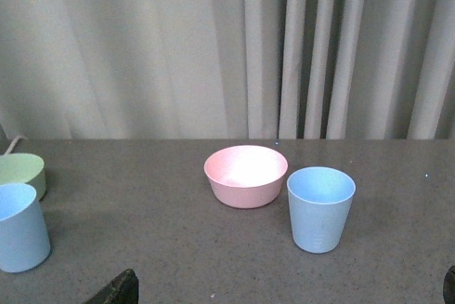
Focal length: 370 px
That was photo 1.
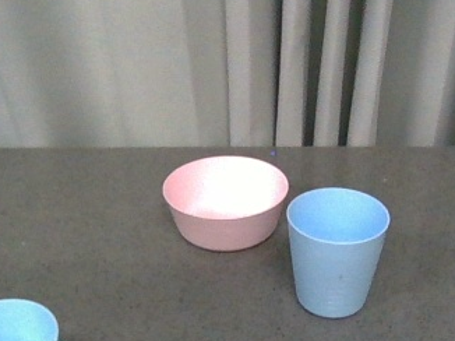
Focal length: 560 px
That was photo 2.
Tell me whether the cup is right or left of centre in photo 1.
right
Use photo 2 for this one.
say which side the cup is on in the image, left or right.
right
